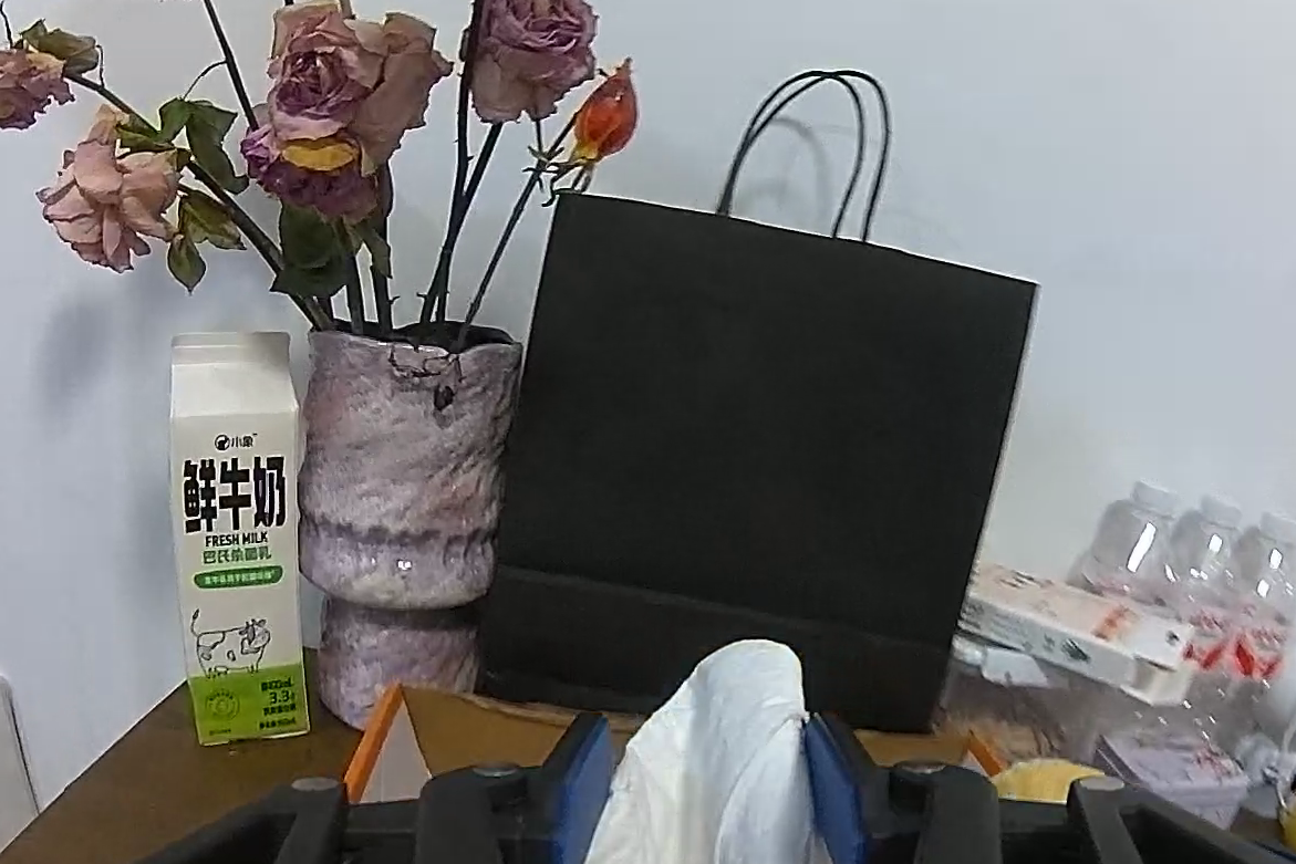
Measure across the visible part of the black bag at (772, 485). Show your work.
Physical span ~ 25.0 cm
Edge pixels: (510, 435), (984, 527)
Span in the image = sqrt((984 - 510)**2 + (527 - 435)**2) = 483 px
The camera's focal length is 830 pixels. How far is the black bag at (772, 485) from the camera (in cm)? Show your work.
Distance = focal length * physical span / span in the image = 830 * 25.0 / 483 = 43.0 cm
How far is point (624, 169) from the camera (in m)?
0.479
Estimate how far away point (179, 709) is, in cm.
43.4
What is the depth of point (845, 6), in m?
0.444
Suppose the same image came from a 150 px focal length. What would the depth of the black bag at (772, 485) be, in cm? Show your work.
Distance = focal length * physical span / span in the image = 150 * 25.0 / 483 = 7.8 cm
